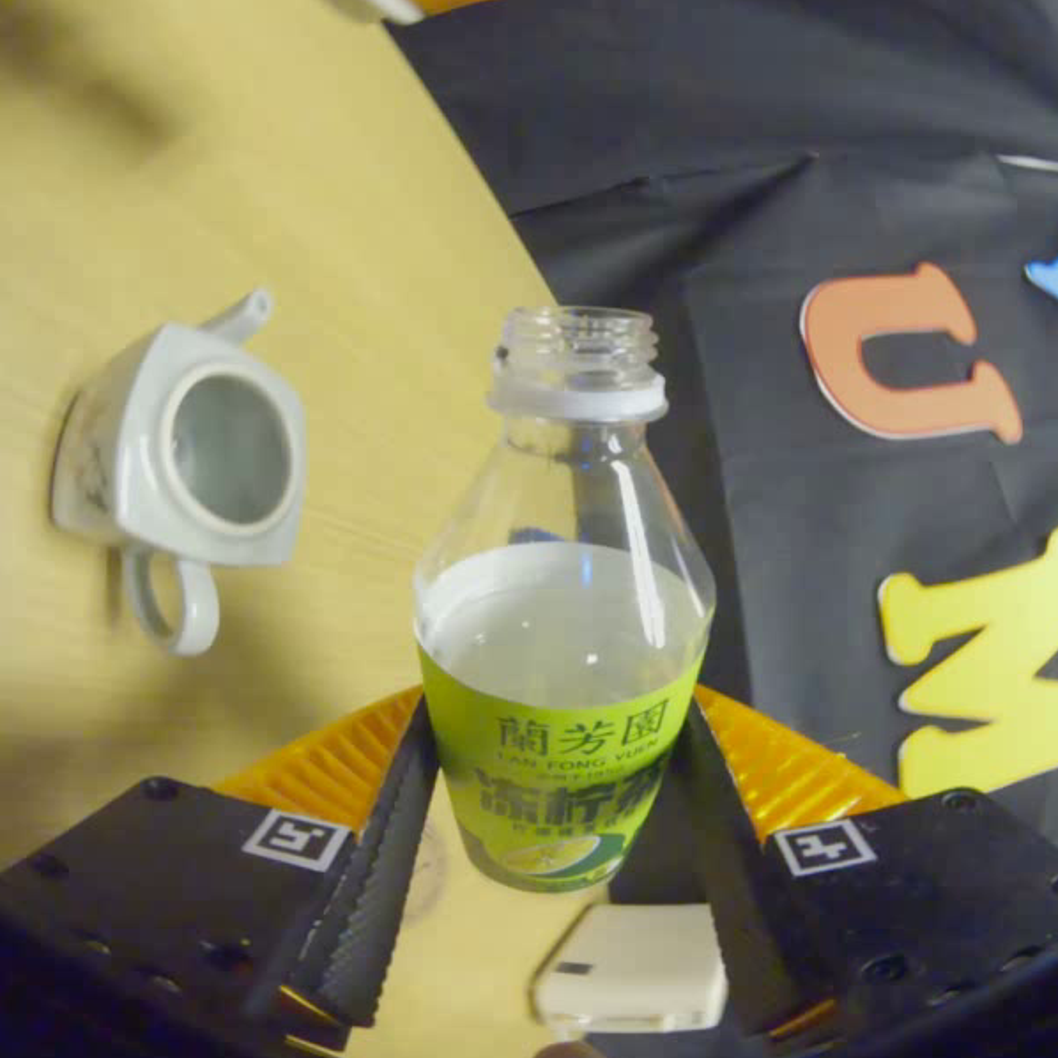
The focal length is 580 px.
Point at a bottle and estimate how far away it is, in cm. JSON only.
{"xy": [559, 572], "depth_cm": 9.4}
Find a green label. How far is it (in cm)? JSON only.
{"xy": [552, 766], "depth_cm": 10.0}
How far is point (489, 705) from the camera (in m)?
0.096
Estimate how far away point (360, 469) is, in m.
0.244
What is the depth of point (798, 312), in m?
0.687
